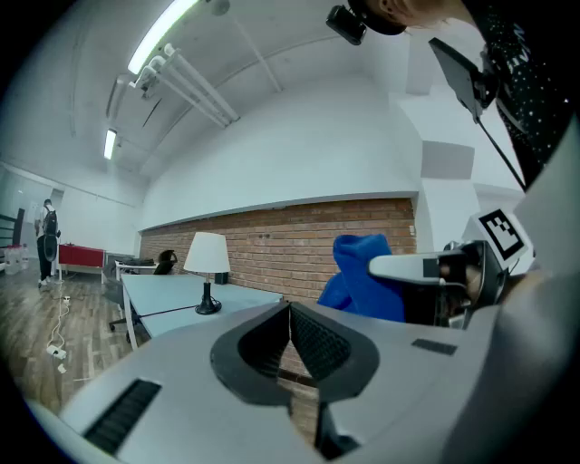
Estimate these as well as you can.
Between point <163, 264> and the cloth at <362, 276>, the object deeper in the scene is point <163, 264>.
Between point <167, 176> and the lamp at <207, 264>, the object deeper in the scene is point <167, 176>.
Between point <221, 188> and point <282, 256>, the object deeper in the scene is point <221, 188>.
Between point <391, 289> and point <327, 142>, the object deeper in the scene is point <327, 142>.
